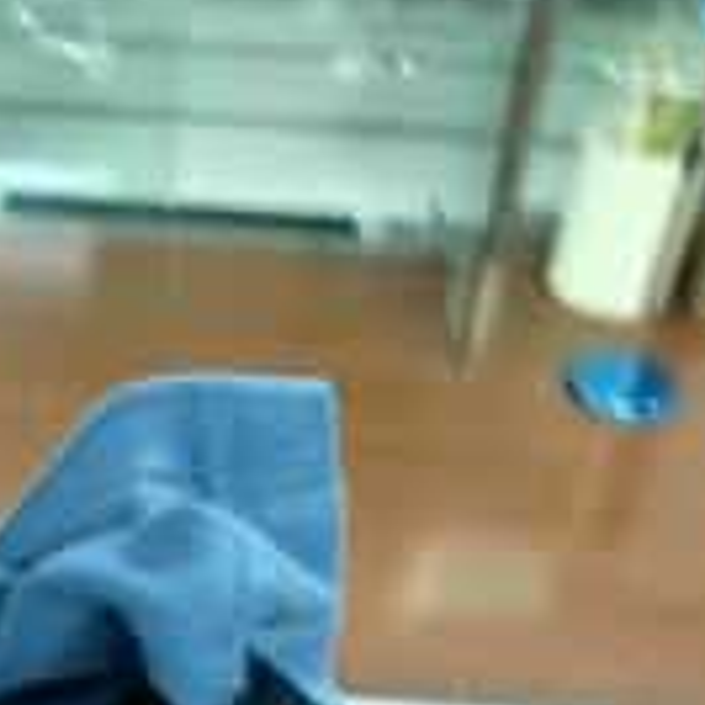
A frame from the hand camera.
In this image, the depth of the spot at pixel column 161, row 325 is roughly 1213 millimetres.
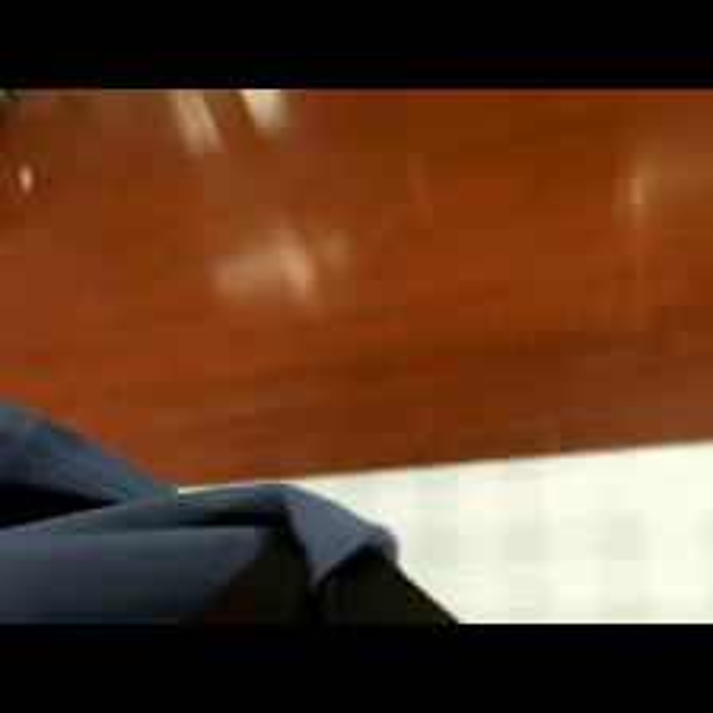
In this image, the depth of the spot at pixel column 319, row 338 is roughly 1442 millimetres.
